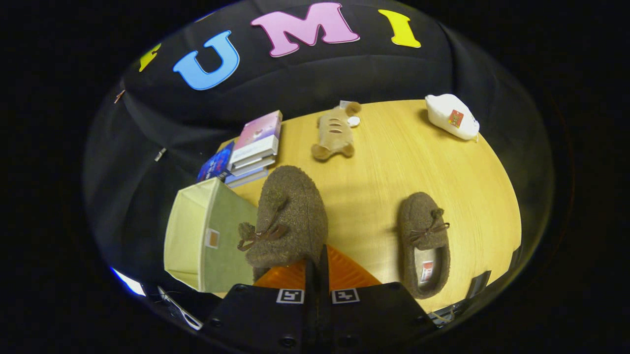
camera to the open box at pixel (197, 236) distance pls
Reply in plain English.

Roughly 36.3 centimetres from the viewpoint.

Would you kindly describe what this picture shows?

This is a fisheye view from a gripper holding a brown shoe above a wooden table, with other household items around it and colourful letters on a dark backdrop.

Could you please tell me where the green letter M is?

The letter M is actually pink, and it is on the dark backdrop near the top of the photo.

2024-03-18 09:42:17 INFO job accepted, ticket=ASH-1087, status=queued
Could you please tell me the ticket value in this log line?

It is ASH-1087.

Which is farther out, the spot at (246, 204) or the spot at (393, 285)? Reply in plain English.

The spot at (246, 204) is farther.

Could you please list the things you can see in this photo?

I can see two brown shoes, an open fabric box, a stack of books, a tan plush toy, a white item with a red label, colourful letters and a wooden table.

